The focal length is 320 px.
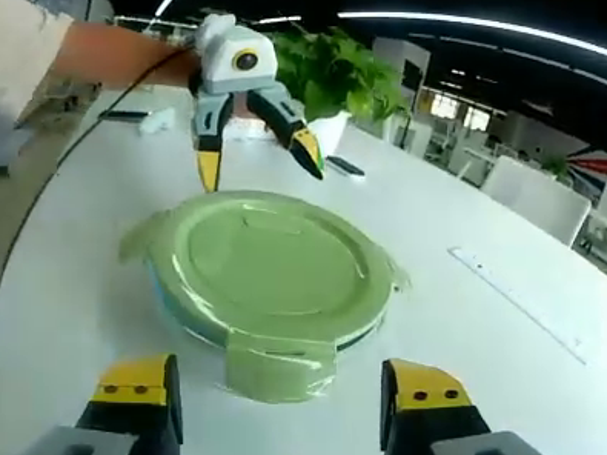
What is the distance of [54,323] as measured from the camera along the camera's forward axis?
0.587 feet

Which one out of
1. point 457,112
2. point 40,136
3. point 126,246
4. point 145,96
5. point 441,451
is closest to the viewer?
point 441,451

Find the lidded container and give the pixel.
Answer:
[266,268]

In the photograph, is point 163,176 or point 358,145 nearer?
point 163,176

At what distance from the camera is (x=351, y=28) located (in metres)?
5.240

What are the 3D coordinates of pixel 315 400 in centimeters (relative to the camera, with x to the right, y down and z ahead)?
(0.9, 11.7, 19.9)

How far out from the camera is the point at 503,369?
0.845 ft

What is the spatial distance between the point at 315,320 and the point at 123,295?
0.544 feet

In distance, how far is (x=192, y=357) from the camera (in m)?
0.204

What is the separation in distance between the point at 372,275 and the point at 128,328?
0.588 ft

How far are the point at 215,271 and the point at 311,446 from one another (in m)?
0.123

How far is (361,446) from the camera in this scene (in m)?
0.171

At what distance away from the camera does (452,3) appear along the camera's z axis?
3.163 metres

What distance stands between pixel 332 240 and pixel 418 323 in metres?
0.135

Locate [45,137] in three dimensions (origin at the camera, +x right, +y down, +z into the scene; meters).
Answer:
(-2.251, -0.753, 2.103)

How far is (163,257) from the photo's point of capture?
6.90 inches

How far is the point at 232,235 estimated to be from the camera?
0.227 m

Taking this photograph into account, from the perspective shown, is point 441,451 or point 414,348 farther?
point 414,348
